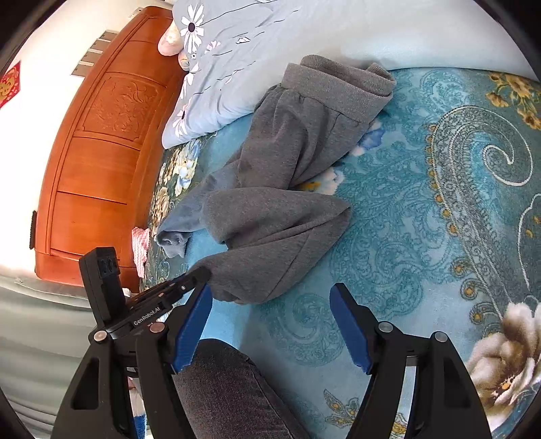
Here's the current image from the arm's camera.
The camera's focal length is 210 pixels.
Is pixel (398, 322) set back farther from the camera than pixel (305, 294)?
no
is pixel (328, 353) behind pixel (244, 82) depth-wise
no
Report the depth value at pixel (304, 154).
238 millimetres
